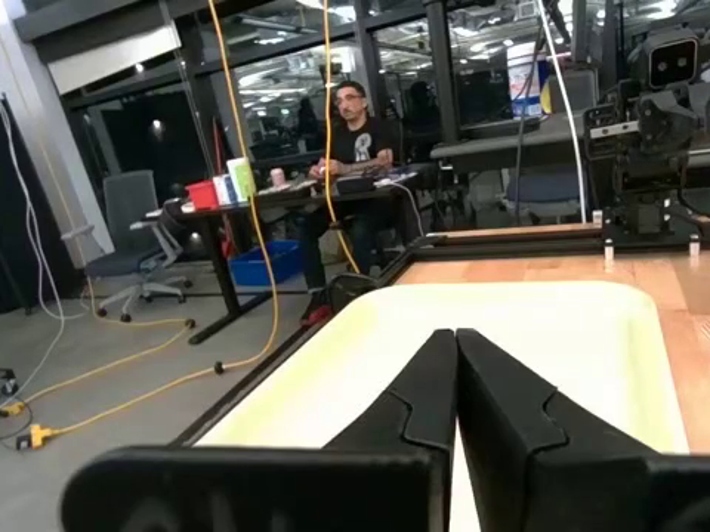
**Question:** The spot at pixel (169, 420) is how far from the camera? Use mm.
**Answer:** 1891 mm

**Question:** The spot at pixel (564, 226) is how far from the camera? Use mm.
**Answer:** 771 mm

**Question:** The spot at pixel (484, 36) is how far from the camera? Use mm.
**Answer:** 2819 mm

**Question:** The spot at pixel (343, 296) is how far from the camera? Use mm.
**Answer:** 682 mm

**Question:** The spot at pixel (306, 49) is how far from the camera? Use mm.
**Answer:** 3442 mm

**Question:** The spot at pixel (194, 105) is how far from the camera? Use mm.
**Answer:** 3394 mm

